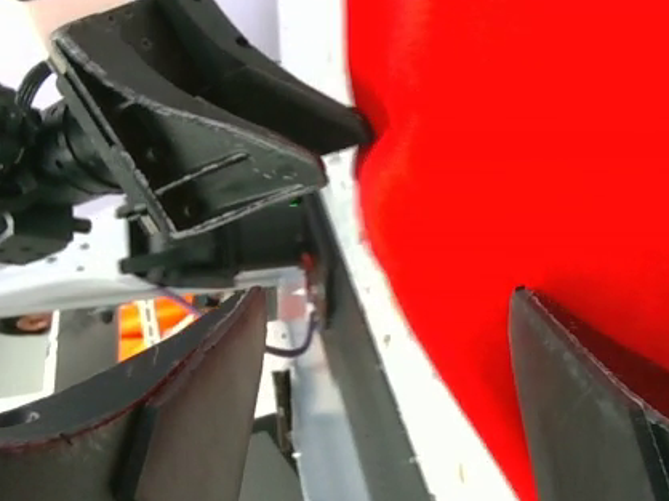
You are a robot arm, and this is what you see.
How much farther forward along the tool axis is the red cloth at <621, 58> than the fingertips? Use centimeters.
2.9cm.
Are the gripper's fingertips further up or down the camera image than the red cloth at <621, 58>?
Down.
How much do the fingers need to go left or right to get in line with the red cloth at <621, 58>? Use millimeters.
Right 49mm.
